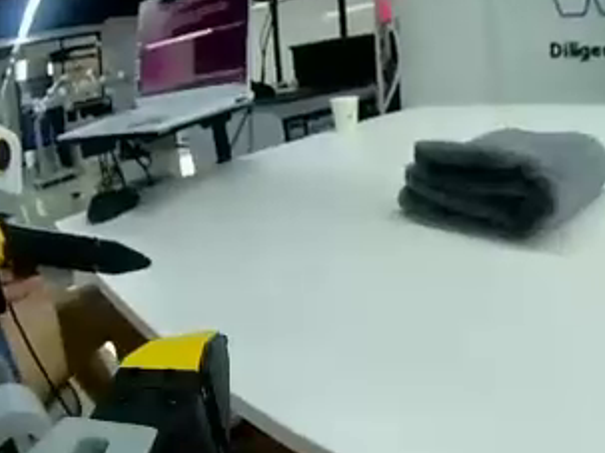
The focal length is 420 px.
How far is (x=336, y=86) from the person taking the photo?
323.0 cm

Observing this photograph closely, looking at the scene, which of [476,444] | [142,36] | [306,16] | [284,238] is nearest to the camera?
[476,444]

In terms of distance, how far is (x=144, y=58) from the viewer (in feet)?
2.912

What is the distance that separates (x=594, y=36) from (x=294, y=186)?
2.575m

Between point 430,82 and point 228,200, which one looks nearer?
point 228,200

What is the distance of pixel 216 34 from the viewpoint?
0.763 metres

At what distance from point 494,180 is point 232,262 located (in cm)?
25.9

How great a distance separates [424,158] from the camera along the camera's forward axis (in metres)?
0.404

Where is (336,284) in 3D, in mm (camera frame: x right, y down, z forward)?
(26, 47, 342)

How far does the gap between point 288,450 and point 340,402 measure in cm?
6.1

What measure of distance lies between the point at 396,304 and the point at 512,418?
0.133m

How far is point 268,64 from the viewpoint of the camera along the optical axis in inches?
193.03

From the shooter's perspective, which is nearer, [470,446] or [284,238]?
[470,446]

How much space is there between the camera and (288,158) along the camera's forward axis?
83.8 centimetres

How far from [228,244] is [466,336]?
0.942 ft

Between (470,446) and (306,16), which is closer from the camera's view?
(470,446)

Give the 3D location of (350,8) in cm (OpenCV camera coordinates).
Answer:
(37.6, -215.1, 382.9)

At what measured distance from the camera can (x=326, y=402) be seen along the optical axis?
0.218 metres

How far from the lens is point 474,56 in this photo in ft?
8.461

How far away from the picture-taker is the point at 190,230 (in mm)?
519

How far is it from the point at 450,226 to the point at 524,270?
0.114 m

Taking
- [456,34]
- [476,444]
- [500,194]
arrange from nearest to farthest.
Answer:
1. [476,444]
2. [500,194]
3. [456,34]

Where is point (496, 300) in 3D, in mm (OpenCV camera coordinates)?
(130, 55, 269)
